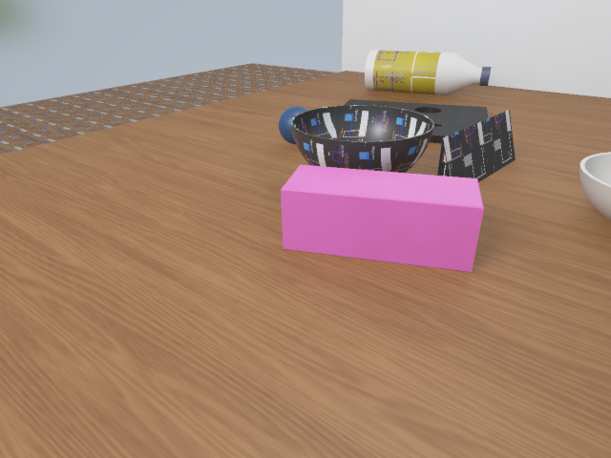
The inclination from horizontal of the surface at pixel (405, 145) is 84°.
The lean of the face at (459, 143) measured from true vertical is 18°.
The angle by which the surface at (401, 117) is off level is 81°.
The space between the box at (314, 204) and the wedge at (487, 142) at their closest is 2.7 inches.
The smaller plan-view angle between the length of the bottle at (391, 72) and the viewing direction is 67°.
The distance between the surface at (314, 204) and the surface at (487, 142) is 9.1 inches.
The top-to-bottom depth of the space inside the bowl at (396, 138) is 2.0 inches.
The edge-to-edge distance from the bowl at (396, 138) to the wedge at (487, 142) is 0.4 inches.
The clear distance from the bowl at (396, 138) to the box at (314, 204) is 1.0 inches.
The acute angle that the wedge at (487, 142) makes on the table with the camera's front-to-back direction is 45°.
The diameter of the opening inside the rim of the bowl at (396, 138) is 4.9 inches.
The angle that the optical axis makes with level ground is 28°.
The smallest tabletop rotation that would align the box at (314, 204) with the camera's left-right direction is 14°.
